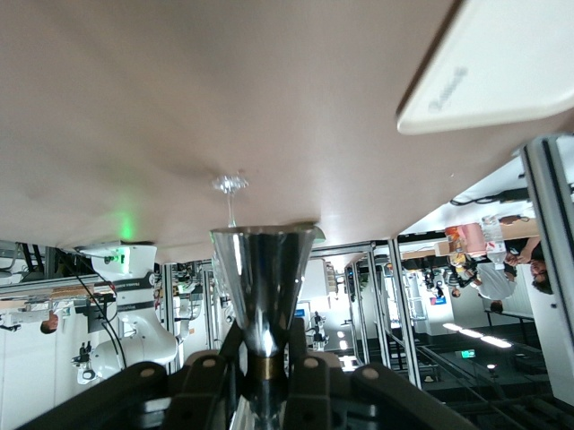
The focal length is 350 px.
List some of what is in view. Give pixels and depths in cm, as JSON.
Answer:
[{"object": "metal jigger", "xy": [261, 269], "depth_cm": 12.8}]

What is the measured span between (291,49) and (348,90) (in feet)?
0.301

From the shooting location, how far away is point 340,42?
287 mm

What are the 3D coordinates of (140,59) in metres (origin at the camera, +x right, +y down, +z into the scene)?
(-0.121, -0.130, 0.280)

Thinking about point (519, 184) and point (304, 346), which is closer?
point (304, 346)

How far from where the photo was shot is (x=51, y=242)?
3.095ft

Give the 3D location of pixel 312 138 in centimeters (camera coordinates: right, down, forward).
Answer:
(3.1, -10.9, 46.8)

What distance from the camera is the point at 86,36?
250 millimetres

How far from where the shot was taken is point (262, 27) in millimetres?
261

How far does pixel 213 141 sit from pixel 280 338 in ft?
1.159

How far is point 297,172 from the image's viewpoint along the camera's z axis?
1.972ft

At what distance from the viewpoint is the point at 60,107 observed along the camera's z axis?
334 millimetres

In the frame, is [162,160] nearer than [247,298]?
No

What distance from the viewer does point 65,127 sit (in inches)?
14.55

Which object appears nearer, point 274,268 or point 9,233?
point 274,268

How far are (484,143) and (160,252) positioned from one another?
115.9 cm

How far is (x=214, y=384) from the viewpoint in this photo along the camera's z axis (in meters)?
0.103

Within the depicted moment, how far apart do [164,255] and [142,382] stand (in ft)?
4.774
